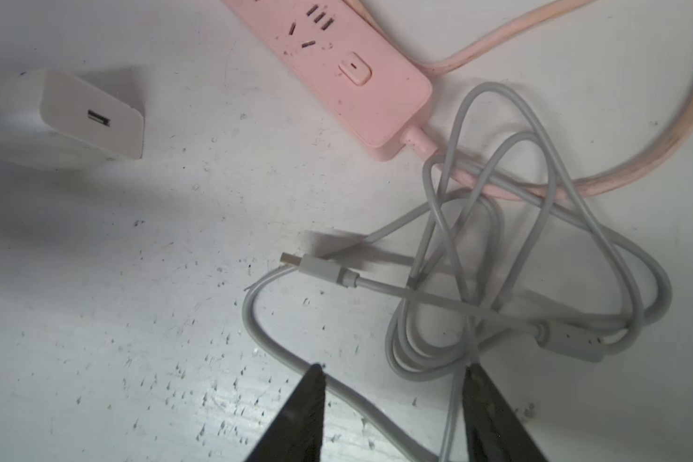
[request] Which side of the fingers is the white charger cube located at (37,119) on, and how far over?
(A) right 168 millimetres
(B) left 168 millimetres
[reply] B
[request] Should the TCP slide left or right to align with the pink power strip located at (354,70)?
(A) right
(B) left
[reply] B
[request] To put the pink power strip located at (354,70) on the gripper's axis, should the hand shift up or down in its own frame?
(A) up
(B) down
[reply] A
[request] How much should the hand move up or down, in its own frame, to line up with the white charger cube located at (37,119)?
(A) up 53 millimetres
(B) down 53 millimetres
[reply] A
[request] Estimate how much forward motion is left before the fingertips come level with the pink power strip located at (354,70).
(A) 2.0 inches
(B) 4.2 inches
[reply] B
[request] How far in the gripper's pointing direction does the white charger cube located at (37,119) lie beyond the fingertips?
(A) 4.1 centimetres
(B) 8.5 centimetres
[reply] B
